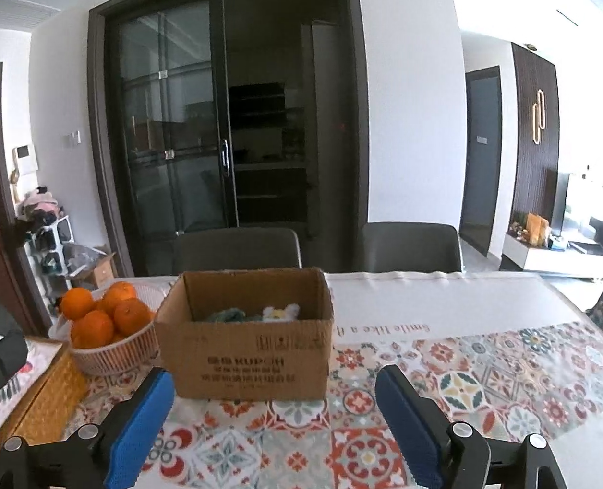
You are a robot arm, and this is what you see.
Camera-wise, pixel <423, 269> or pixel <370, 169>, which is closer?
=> Pixel <423, 269>
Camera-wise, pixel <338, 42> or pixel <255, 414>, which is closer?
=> Pixel <255, 414>
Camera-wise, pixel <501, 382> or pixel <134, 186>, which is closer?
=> Pixel <501, 382>
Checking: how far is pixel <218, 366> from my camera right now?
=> ~35.9 cm
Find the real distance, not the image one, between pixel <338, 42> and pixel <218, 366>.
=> ~179.8 cm
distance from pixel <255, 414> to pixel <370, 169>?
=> ~137.9 cm
